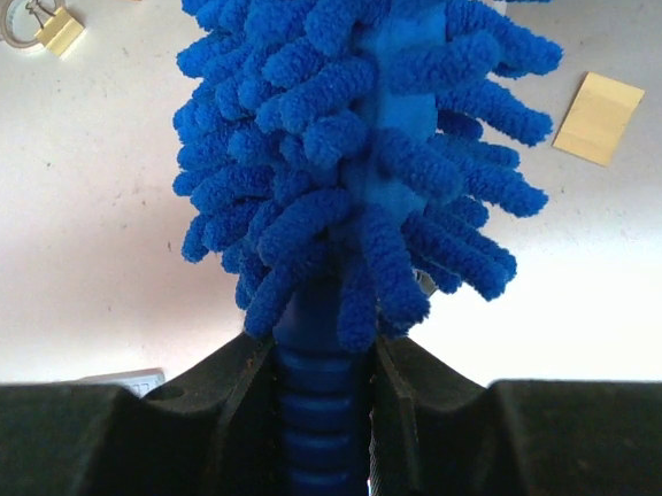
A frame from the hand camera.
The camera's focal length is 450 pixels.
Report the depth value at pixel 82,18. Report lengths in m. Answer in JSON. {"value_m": 0.572}
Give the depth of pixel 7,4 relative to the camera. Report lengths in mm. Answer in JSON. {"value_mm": 596}
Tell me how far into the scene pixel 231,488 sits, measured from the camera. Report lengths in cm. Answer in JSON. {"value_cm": 6.4}
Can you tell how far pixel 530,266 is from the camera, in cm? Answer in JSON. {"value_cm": 41.5}
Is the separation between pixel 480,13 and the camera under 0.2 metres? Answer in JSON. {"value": true}
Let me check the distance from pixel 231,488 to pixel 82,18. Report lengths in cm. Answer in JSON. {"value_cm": 67.6}
